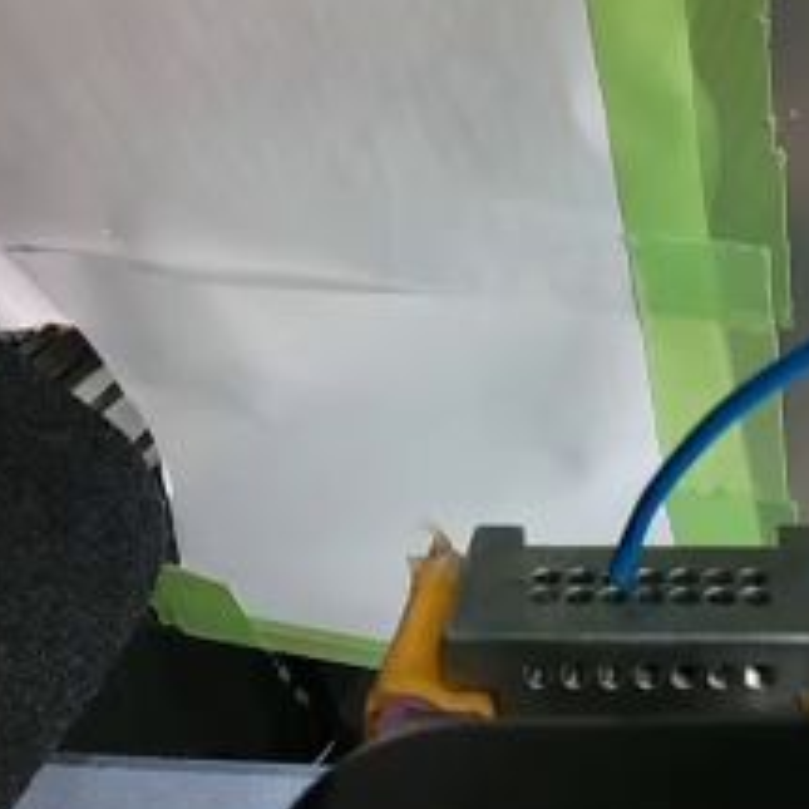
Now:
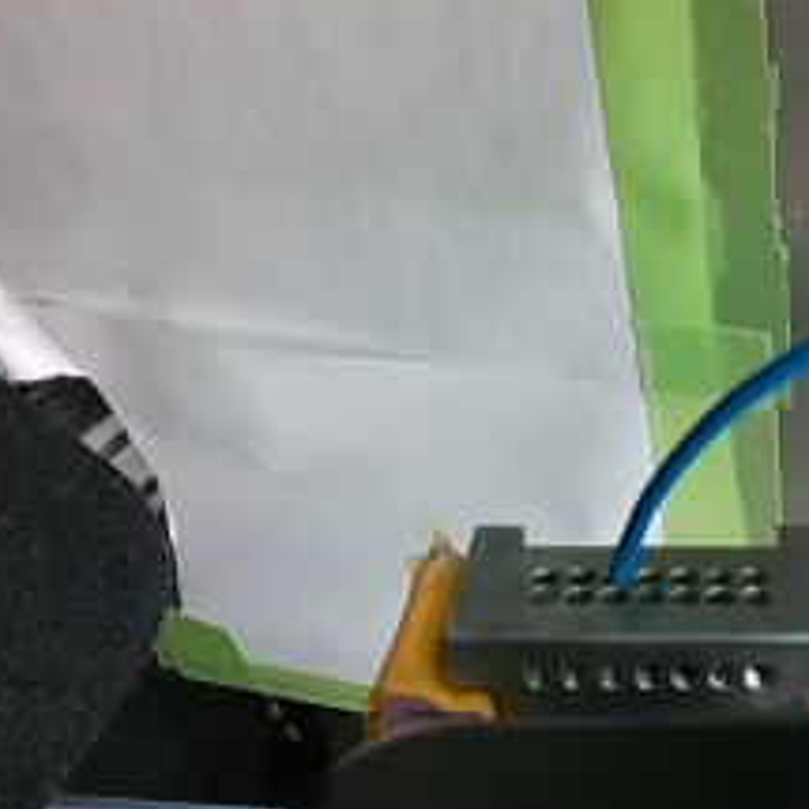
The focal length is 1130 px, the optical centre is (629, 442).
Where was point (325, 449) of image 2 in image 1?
[316, 392]
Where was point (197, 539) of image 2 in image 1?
[194, 493]
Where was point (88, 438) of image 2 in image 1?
[79, 391]
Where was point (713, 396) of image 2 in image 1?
[710, 318]
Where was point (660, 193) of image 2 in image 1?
[650, 97]
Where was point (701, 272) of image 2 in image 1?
[695, 183]
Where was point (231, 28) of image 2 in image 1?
out of view
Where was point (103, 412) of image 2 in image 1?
[94, 363]
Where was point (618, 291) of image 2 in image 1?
[610, 207]
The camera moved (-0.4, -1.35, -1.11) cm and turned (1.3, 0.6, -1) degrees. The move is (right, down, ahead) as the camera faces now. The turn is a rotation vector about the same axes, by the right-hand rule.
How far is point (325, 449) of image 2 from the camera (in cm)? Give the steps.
In image 1: (316, 392)
Lens distortion: small
Corrected for the turn = (316, 392) rotated by (-1.3, -0.6, 1) degrees = (304, 412)
Parallax in y = 412 - 449 = -37 px
Pixels from centre = 412 - 442 = -30 px
Depth = (focal length · move down - pixels from centre · move ahead) / parallax = (1130 · (-1.35) - (-30) · (-1.11)) / (-37) = (-1525.5 - 33.3) / (-37) = -1558.8 / (-37) = 42.1 cm
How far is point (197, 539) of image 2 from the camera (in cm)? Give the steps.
In image 1: (194, 493)
Lens distortion: small
Corrected for the turn = (194, 493) rotated by (-1.3, -0.6, 1) degrees = (179, 511)
Parallax in y = 511 - 539 = -28 px
Pixels from centre = 511 - 442 = 69 px
Depth = (focal length · move down - pixels from centre · move ahead) / parallax = (1130 · (-1.35) - 69 · (-1.11)) / (-28) = (-1525.5 - (-76.59)) / (-28) = -1448.91 / (-28) = 51.7 cm
